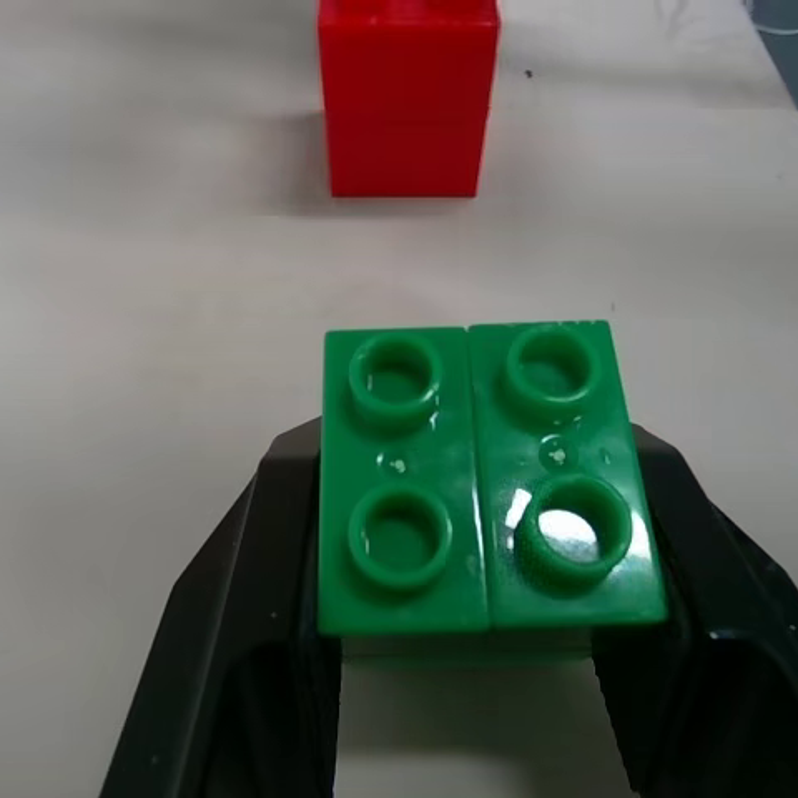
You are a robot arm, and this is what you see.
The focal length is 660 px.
how wide the green cube at (401, 561) is?
16 millimetres
what depth is the green cube at (401, 561) at
A) 113 millimetres B) 66 millimetres
B) 66 millimetres
What does the green cube at (401, 561) measure lengthwise?
A) 33 millimetres B) 16 millimetres
A) 33 millimetres
